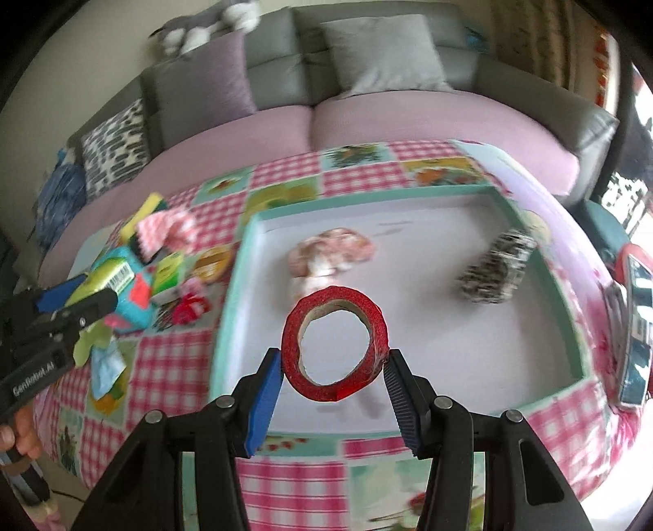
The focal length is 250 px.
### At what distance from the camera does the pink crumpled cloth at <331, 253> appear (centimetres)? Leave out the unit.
22

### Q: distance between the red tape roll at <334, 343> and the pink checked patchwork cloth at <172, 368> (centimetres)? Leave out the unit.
18

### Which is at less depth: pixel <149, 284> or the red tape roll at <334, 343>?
red tape roll at <334, 343>

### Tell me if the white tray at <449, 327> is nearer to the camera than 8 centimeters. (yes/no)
No

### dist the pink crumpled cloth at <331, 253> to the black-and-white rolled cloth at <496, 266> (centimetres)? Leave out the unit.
14

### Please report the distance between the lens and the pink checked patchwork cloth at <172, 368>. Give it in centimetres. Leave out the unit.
22

